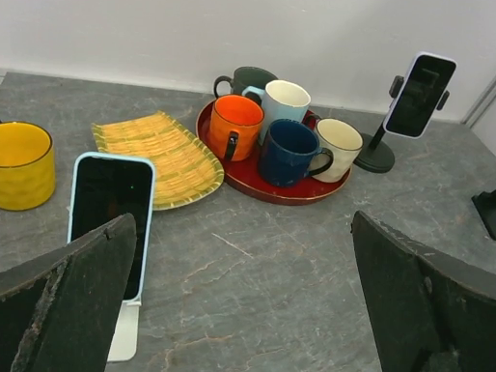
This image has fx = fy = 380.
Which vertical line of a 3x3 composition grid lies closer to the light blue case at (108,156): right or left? left
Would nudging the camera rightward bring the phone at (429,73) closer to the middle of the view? yes
